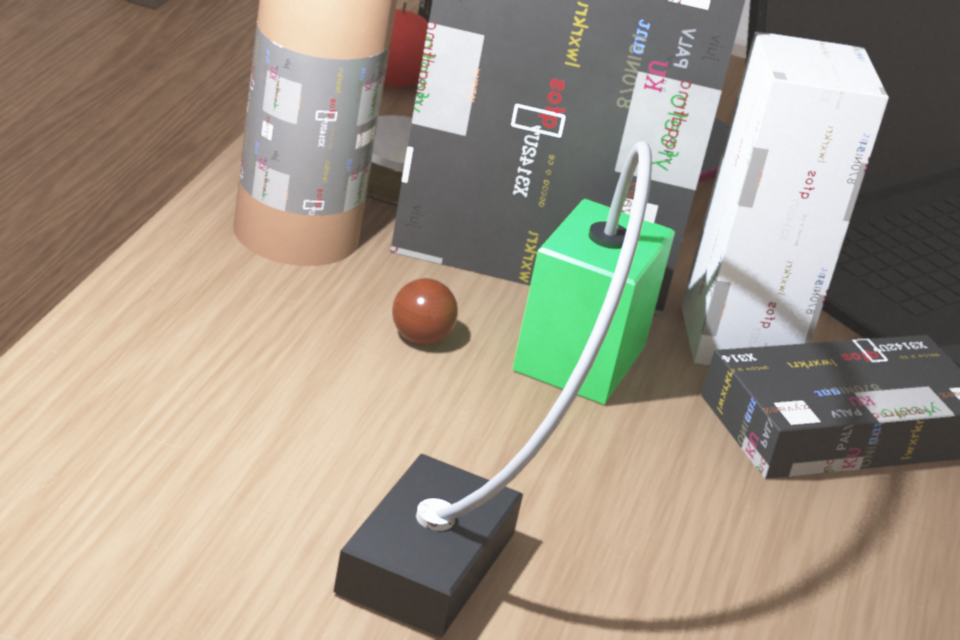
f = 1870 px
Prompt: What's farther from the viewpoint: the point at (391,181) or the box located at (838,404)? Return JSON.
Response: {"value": "point at (391,181)"}

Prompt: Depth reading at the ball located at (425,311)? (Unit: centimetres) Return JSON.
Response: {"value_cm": 119}

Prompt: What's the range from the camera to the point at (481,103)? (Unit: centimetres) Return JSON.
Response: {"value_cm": 124}

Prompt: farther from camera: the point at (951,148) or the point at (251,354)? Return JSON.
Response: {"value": "point at (951,148)"}

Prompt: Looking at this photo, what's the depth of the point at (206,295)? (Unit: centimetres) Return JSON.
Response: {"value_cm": 122}

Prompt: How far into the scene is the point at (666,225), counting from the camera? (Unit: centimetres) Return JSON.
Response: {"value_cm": 126}

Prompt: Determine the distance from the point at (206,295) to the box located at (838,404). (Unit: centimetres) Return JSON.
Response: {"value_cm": 41}

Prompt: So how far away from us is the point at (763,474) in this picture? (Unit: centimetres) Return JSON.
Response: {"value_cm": 115}

